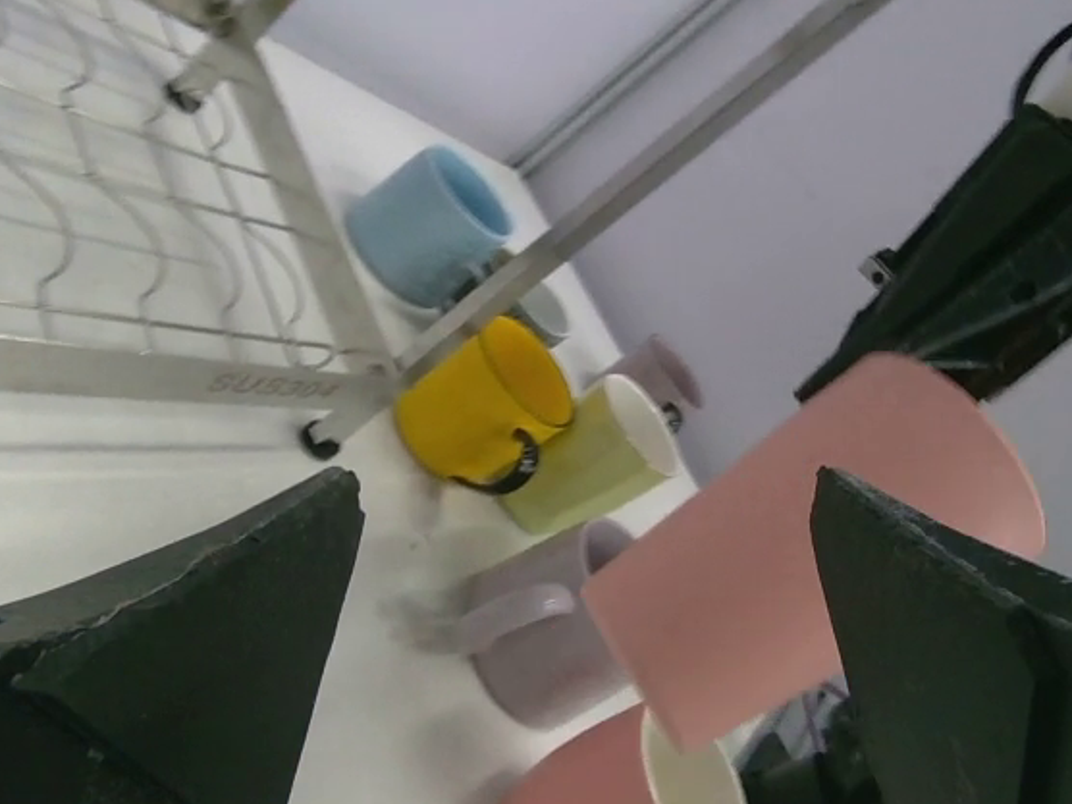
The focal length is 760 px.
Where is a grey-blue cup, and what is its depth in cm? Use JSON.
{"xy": [434, 222], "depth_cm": 54.8}
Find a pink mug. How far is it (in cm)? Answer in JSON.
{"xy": [617, 785], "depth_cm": 32.2}
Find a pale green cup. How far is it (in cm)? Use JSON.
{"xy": [617, 448], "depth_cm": 48.5}
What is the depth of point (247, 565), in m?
0.099
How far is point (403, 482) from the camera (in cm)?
45.9
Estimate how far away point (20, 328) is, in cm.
31.2
